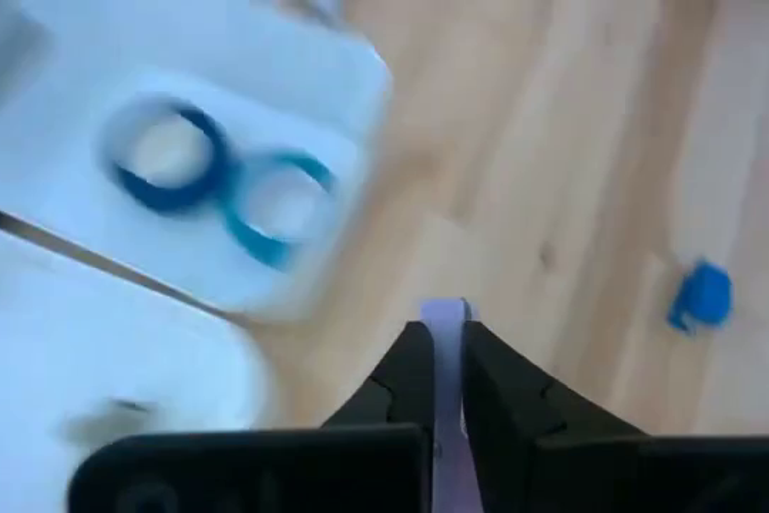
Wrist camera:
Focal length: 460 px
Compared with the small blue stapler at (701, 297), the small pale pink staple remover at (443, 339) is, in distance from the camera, closer.
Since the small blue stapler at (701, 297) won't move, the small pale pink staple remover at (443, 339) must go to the right in the image to meet it.
